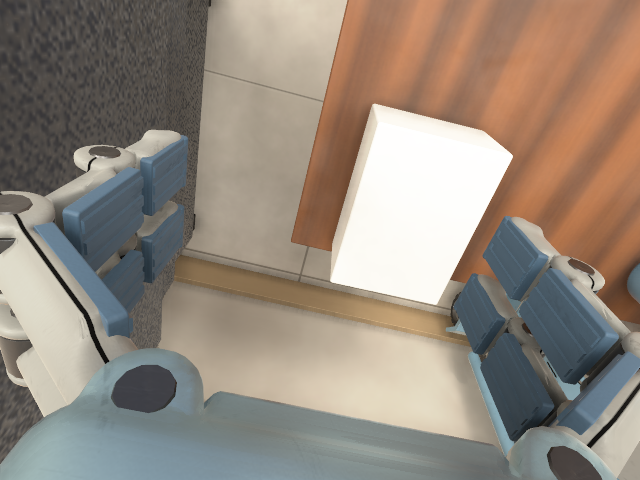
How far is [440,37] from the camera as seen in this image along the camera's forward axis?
0.257 metres

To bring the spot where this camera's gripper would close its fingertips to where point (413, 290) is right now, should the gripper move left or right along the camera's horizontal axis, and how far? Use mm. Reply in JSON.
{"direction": "right", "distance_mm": 68}

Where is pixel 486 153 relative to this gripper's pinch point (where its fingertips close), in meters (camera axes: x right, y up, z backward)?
(0.100, 0.051, -0.087)

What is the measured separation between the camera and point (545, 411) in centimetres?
10.5

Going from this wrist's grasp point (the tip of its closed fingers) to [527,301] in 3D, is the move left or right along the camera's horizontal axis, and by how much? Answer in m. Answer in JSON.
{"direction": "right", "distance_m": 0.060}

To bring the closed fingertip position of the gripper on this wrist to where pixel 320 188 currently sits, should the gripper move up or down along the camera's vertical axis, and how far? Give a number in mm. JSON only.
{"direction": "up", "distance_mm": 41}

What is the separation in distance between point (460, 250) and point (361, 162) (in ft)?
0.321

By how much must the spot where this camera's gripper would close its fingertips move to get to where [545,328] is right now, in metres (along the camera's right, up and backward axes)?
(0.060, -0.030, 0.040)

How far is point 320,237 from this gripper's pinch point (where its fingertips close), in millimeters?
197

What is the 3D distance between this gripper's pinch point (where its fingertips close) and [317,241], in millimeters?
199

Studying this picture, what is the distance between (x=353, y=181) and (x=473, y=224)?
3.67 inches

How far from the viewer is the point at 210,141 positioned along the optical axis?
110.5 centimetres

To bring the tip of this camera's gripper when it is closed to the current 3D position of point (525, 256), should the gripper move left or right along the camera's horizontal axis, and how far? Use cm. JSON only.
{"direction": "right", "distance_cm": 6.2}

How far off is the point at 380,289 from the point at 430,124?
0.129 m

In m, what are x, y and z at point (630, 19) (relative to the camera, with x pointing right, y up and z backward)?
(0.205, 0.146, -0.245)

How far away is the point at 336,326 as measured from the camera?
1.235 metres

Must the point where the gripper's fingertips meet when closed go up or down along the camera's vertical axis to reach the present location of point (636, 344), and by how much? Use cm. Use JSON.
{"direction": "down", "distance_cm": 2.8}

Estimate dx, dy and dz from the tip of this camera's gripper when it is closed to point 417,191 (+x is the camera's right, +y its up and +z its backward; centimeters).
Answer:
(6.0, 2.9, -10.3)

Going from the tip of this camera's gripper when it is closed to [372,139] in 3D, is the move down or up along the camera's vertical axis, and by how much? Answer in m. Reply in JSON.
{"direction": "up", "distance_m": 0.061}

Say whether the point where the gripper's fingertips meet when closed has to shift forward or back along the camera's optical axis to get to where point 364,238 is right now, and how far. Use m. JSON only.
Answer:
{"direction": "forward", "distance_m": 0.125}
